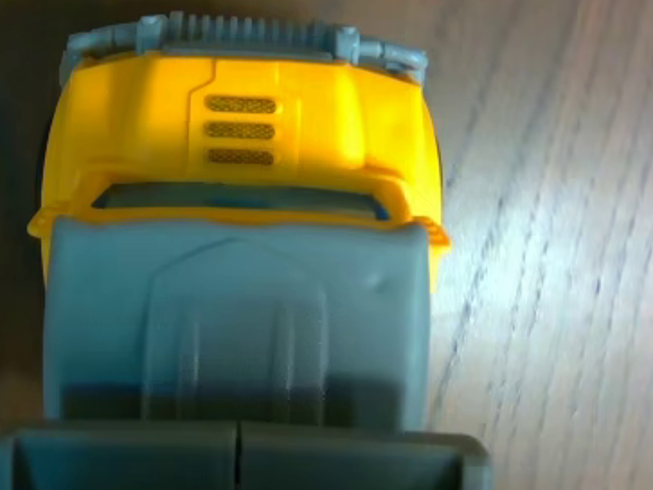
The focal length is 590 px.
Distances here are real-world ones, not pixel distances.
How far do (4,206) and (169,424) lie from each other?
0.077 m

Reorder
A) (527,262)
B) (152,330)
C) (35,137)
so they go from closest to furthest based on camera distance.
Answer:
(152,330) < (35,137) < (527,262)

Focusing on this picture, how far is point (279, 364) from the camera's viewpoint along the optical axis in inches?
2.65

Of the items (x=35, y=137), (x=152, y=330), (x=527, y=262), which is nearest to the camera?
(x=152, y=330)

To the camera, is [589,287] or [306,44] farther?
[589,287]

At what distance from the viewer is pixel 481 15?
0.413ft

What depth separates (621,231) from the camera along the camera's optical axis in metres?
0.148

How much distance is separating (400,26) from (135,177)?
0.231 ft

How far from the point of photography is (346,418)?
0.070 metres

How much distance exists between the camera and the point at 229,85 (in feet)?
0.252

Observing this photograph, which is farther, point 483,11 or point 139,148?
point 483,11

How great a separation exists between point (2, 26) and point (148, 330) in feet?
0.245

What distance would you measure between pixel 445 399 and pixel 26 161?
0.112m

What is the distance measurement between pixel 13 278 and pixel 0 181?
21 millimetres

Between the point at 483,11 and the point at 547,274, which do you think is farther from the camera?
the point at 547,274

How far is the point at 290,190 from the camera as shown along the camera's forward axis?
78 millimetres

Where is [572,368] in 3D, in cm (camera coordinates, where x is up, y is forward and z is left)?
(-3.1, 15.6, -6.0)

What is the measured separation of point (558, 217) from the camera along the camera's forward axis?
0.143 meters

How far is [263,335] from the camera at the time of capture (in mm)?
67

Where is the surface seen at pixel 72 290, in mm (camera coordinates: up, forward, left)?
(-5, 64, 29)

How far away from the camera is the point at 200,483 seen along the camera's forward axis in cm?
5.7

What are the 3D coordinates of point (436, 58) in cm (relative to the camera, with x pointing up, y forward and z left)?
(3.8, 12.6, -2.1)

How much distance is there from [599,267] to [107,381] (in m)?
0.124
